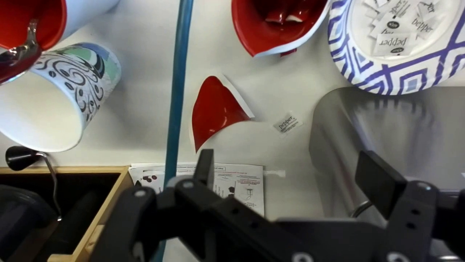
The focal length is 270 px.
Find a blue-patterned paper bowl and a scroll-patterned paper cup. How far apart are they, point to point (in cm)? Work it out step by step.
Blue-patterned paper bowl: at (401, 75), depth ≈ 28.3 cm
Scroll-patterned paper cup: at (52, 100), depth ≈ 27.4 cm
Offset across the image ≈ 36.4 cm
Depth offset = 28.3 - 27.4 = 0.9 cm
Distance = √(offset across the image² + depth offset²) = √(36.4² + 0.9²) = 36.4 cm
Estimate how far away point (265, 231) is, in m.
0.080
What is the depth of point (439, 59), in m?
0.270
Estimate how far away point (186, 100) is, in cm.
34.6
